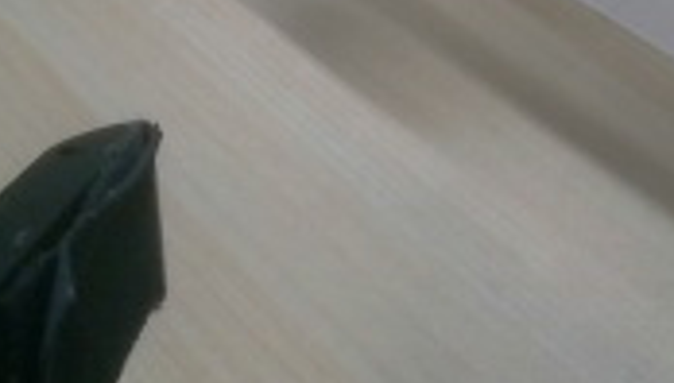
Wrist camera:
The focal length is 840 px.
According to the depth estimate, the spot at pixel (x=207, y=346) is 0.182 m from the camera.
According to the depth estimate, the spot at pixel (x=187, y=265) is 0.191 m from the camera.
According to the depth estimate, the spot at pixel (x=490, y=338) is 0.175 m from the camera.
